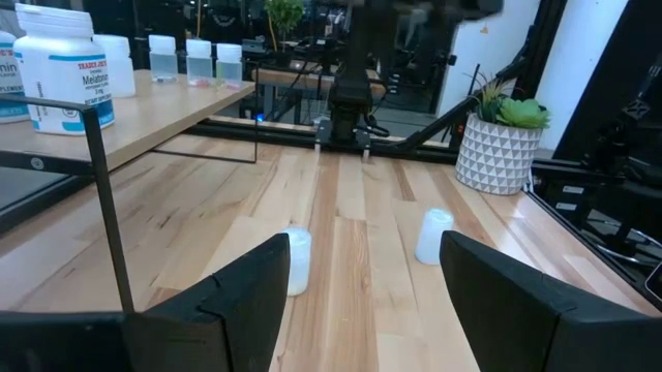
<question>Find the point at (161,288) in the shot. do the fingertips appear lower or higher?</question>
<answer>higher</answer>
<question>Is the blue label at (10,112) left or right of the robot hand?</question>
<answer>left</answer>
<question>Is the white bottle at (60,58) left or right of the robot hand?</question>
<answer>left</answer>
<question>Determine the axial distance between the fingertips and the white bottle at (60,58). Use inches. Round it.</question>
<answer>6</answer>
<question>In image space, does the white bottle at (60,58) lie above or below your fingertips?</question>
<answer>above</answer>
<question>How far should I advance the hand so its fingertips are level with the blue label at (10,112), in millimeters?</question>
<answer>154</answer>
